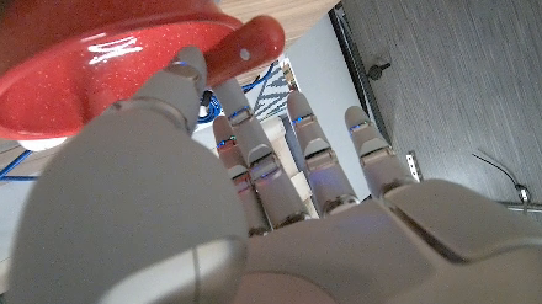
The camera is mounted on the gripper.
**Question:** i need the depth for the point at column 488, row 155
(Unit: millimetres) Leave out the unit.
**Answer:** 1591

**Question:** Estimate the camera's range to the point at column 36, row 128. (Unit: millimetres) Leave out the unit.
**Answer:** 179

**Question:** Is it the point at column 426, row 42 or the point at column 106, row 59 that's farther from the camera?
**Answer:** point at column 426, row 42

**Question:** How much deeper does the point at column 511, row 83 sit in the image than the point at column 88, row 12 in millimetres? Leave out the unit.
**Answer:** 1274

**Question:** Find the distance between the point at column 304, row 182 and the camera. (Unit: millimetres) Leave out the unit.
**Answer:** 938

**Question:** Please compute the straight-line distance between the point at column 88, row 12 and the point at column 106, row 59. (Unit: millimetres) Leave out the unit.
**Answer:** 130

